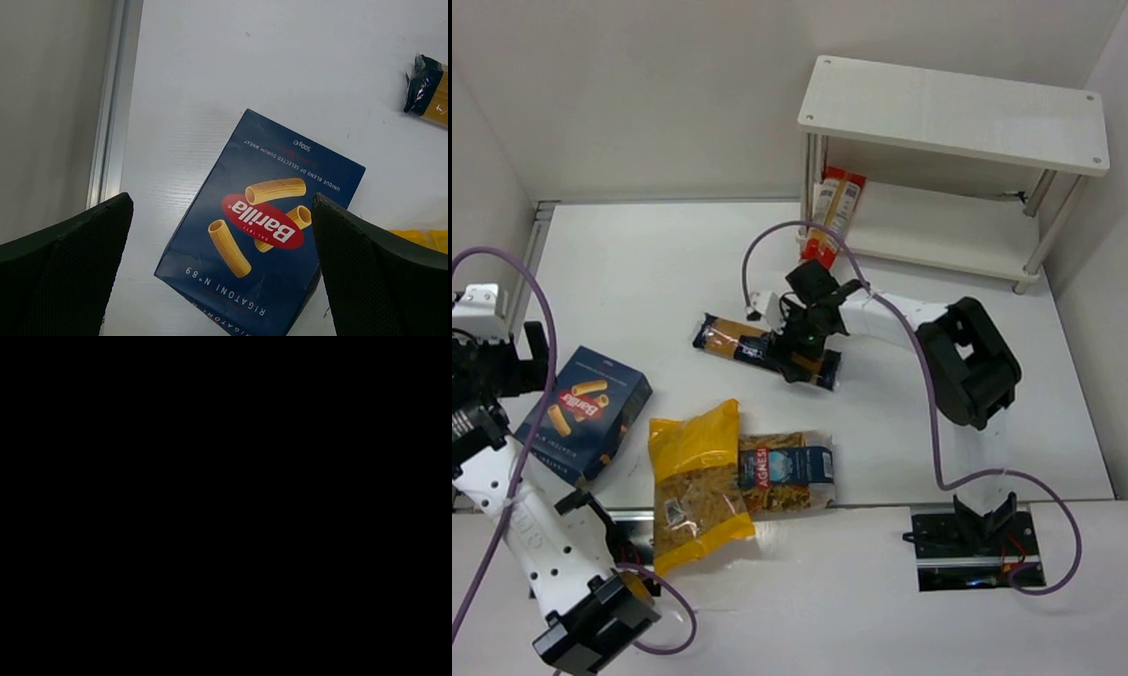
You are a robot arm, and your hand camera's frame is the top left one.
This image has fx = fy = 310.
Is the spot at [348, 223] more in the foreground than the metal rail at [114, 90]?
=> yes
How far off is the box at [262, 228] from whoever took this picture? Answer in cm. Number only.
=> 30.1
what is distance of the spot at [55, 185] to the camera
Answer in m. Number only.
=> 0.399
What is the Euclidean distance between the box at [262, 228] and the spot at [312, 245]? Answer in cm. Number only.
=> 5.0
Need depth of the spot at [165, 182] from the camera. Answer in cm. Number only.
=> 39.0
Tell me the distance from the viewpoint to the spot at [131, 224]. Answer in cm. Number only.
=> 38.2
